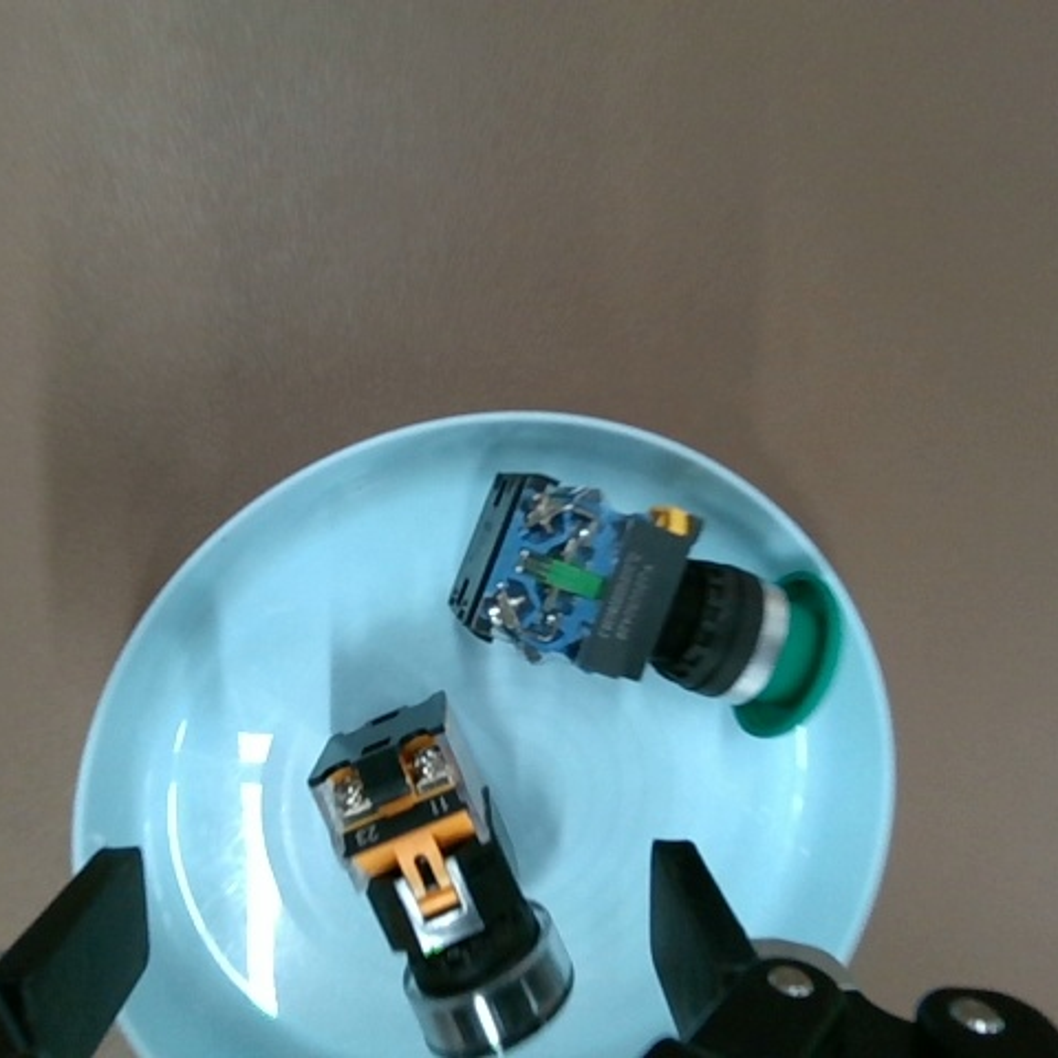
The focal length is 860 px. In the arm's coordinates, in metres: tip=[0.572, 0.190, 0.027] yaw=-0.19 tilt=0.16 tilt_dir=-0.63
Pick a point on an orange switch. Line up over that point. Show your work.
Orange switch: pixel (430, 871)
Going straight down, the gripper lands at: (402, 861)
Gap right in the picture: about 0.005 m
Gap up in the picture: about -0.002 m
Picture right, in the arm's axes = (cos(yaw), sin(yaw)) = (cos(-0.19), sin(-0.19)) = (0.982, -0.189)
Picture up, in the arm's axes = (-sin(yaw), cos(yaw)) = (0.189, 0.982)
Move = gap right * picture right + gap up * picture up = 0.005 * (0.982, -0.189) + (-0.002) * (0.189, 0.982) = (0.005, -0.003) m
New position = tip + move = (0.572, 0.190) + (0.005, -0.003) = (0.577, 0.187) m
Length of the move = sqrt(0.005^2 + (-0.003)^2) = 0.006 m
Lined up before moving (within 0.02 m)? 0.006 < 0.02, so yes
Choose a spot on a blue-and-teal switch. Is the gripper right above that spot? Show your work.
Blue-and-teal switch: pixel (627, 598)
Going straight down, the gripper lands at: (402, 861)
Gap right in the picture: about 0.047 m
Gap up in the picture: about 0.048 m
Picture right, in the arm's axes = (cos(yaw), sin(yaw)) = (cos(-0.19), sin(-0.19)) = (0.982, -0.189)
Picture up, in the arm's axes = (-sin(yaw), cos(yaw)) = (0.189, 0.982)
Move = gap right * picture right + gap up * picture up = 0.047 * (0.982, -0.189) + 0.048 * (0.189, 0.982) = (0.055, 0.038) m
New position = tip + move = (0.572, 0.190) + (0.055, 0.038) = (0.627, 0.228) m
Length of the move = sqrt(0.055^2 + 0.038^2) = 0.067 m
Lined up (within 0.02 m)? 0.067 >= 0.02, so no
